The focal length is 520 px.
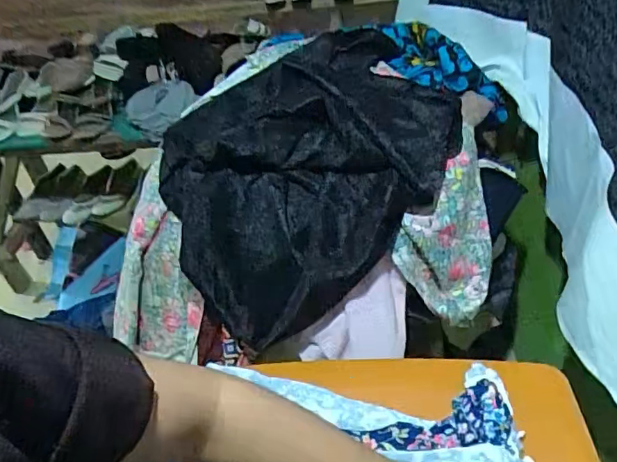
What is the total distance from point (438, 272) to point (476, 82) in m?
0.337

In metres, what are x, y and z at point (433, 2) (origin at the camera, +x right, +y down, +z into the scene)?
(0.269, -0.492, 1.112)

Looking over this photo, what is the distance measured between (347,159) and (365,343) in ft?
0.989

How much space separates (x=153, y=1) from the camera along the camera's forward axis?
4.207 feet

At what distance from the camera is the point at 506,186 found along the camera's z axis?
95.1 cm

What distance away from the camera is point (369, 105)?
771mm

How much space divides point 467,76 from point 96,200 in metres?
1.212

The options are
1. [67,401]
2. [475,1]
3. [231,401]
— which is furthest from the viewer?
[475,1]

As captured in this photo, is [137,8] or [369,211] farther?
[137,8]

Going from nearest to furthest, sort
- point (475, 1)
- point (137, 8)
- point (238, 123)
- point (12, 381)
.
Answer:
point (12, 381) < point (238, 123) < point (475, 1) < point (137, 8)

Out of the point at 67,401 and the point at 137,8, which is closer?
the point at 67,401

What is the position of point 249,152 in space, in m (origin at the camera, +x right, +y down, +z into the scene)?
(-0.090, -0.122, 0.809)

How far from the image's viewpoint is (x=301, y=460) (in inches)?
15.65

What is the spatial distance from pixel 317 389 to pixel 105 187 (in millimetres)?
1308

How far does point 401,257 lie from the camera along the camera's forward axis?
804 mm

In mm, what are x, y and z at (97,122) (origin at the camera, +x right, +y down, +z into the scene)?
(-510, -264, 1283)

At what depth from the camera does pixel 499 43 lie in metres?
1.071

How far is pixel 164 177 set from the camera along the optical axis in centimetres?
87.1

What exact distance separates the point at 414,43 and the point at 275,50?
26.9 centimetres

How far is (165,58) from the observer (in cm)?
133.9

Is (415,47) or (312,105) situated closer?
(312,105)

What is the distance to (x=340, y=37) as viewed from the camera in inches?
33.50

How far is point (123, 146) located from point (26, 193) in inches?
22.52
